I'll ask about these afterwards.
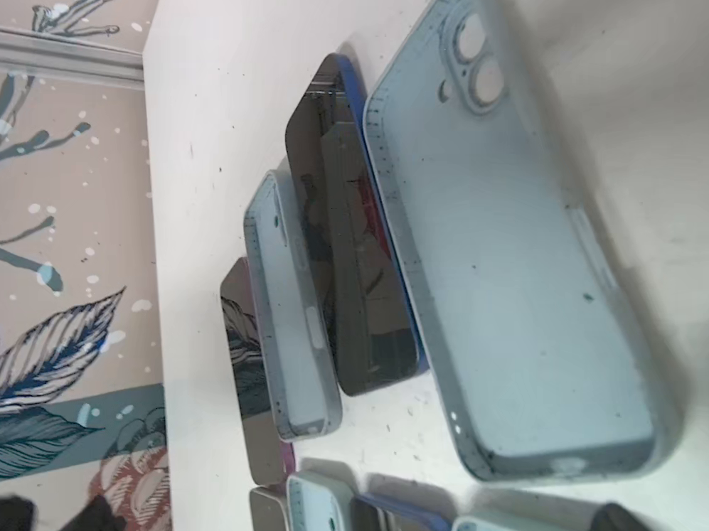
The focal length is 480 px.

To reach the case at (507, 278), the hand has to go right.
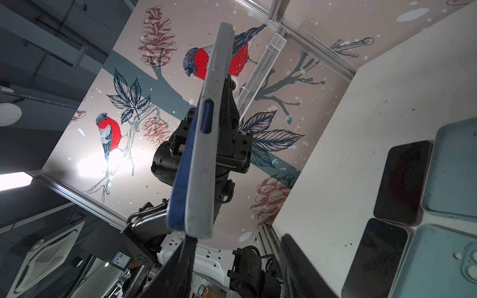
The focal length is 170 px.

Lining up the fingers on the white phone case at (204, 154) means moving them 1.6 centimetres to the left and 4.5 centimetres up.
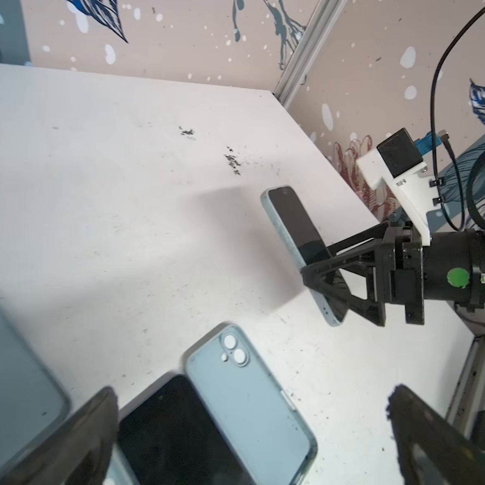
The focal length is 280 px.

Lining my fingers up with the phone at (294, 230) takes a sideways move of 4.7 centimetres to the right.
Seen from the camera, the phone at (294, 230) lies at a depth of 28.7 centimetres.
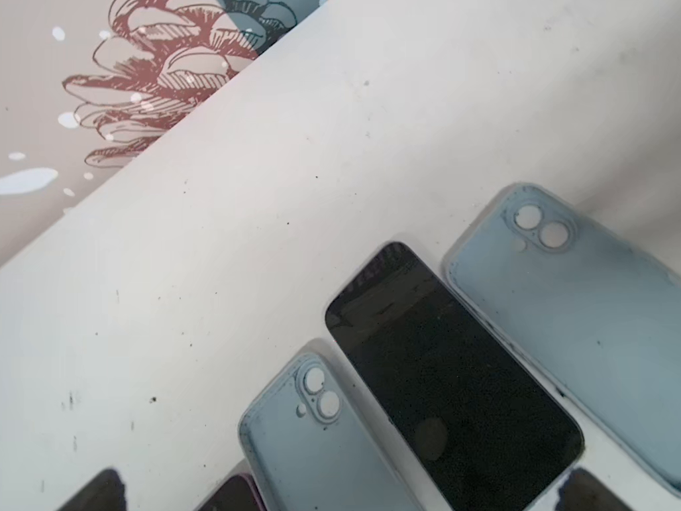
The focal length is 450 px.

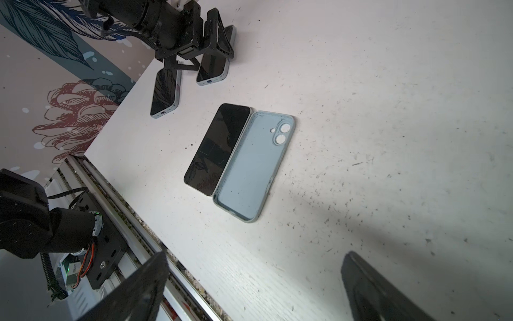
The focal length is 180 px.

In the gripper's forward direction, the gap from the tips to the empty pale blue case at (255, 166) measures 16.1 centimetres.
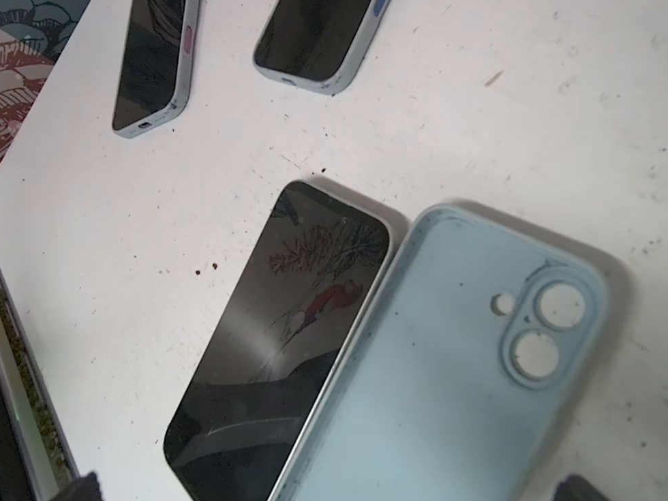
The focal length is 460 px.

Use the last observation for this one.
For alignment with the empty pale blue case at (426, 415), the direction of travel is right.
